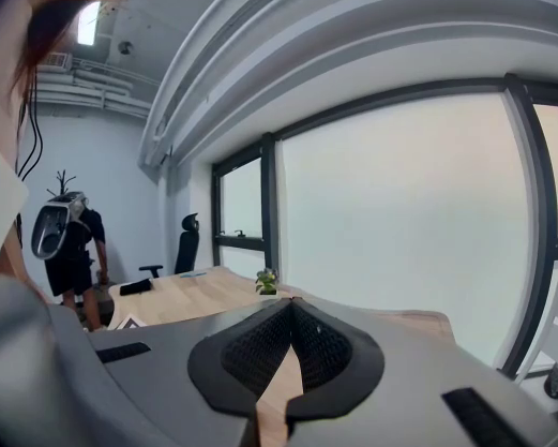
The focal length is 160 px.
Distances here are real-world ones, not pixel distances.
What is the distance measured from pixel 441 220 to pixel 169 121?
6.950ft

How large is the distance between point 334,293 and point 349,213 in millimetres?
524

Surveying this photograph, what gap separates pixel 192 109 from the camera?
3.462 feet

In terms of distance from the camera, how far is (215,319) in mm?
490

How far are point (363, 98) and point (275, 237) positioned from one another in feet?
3.595

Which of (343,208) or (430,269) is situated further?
(343,208)

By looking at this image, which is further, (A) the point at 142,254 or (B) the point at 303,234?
(A) the point at 142,254

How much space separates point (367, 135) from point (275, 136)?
70.1cm

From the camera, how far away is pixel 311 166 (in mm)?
1059

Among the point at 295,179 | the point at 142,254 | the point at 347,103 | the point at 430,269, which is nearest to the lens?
the point at 430,269

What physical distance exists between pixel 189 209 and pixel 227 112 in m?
1.066

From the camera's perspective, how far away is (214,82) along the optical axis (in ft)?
2.663

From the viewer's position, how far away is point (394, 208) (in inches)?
28.48

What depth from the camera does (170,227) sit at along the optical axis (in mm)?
2028

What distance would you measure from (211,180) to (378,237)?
177.7 cm

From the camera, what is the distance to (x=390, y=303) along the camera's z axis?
73.6 cm

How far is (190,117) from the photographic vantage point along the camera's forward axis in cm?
114.5

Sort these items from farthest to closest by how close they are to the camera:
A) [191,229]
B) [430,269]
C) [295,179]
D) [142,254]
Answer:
[142,254]
[191,229]
[295,179]
[430,269]

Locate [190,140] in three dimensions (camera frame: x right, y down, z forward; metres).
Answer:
(-1.028, -0.933, 1.623)

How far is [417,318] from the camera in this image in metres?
0.369

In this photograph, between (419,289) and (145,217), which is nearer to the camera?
(419,289)

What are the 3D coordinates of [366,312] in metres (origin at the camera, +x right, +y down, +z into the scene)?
(0.303, 0.316, 0.480)

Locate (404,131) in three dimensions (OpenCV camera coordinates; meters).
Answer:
(0.665, -0.499, 0.651)
